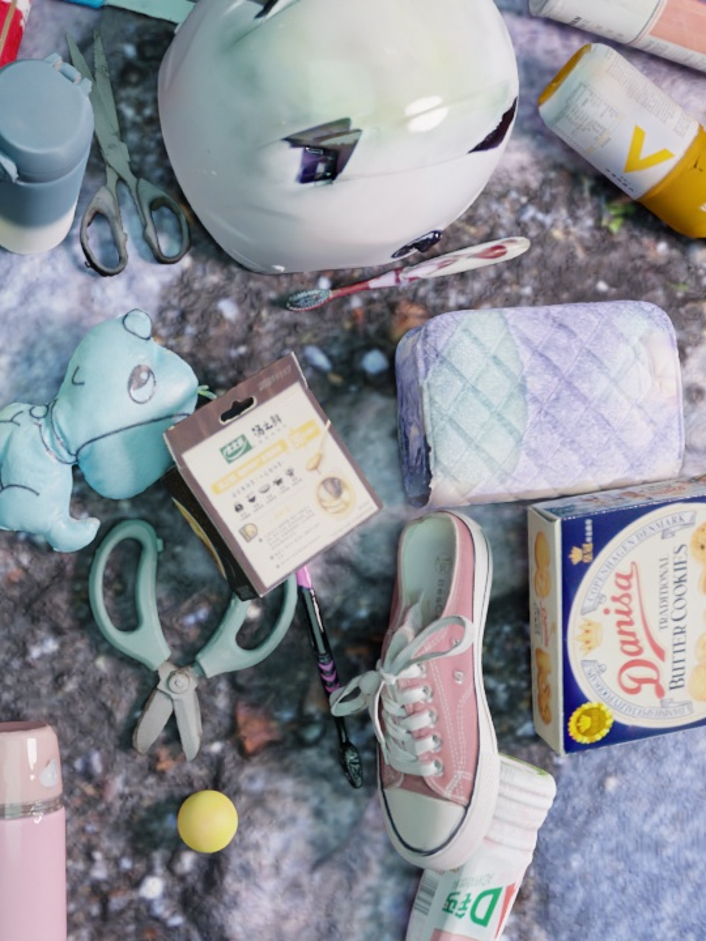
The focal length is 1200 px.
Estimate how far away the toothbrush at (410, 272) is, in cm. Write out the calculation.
Edges: (286, 307), (530, 242)
True size across the line of sight ≈ 18.1 cm
Size in the image = √((530 − 286)² + (307 − 242)²) = 253 px
Distance from the camera = focal length × true size ÷ size in the image = 1200 × 18.1 ÷ 253 = 85.8 cm
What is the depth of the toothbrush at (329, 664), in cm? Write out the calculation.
Edges: (301, 568), (357, 787)
True size across the line of sight ≈ 15.8 cm
Size in the image = √((357 − 301)² + (787 − 568)²) = 226 px
Distance from the camera = focal length × true size ÷ size in the image = 1200 × 15.8 ÷ 226 = 83.9 cm
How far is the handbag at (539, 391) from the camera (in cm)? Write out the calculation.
Edges: (398, 404), (683, 404)
True size across the line of sight ≈ 20.0 cm
Size in the image = 683 − 398 = 285 px
Distance from the camera = focal length × true size ÷ size in the image = 1200 × 20.0 ÷ 285 = 84.2 cm
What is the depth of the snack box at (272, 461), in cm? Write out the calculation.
Edges: (214, 398), (314, 557)
True size across the line of sight ≈ 12.6 cm
Size in the image = √((314 − 214)² + (557 − 398)²) = 188 px
Distance from the camera = focal length × true size ÷ size in the image = 1200 × 12.6 ÷ 188 = 80.4 cm
